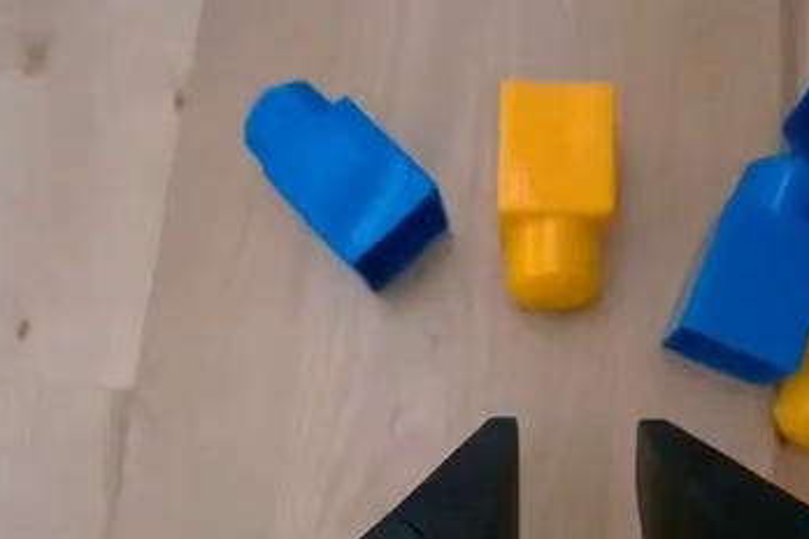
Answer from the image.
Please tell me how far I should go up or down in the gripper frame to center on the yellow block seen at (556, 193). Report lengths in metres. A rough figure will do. 0.02 metres up
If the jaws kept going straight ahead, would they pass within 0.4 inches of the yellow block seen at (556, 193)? No
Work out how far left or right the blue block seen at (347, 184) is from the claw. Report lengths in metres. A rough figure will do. 0.05 metres left
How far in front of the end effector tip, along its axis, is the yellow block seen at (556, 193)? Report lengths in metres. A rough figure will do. About 0.10 metres
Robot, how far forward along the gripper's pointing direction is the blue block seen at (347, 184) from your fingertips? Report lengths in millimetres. About 103 millimetres
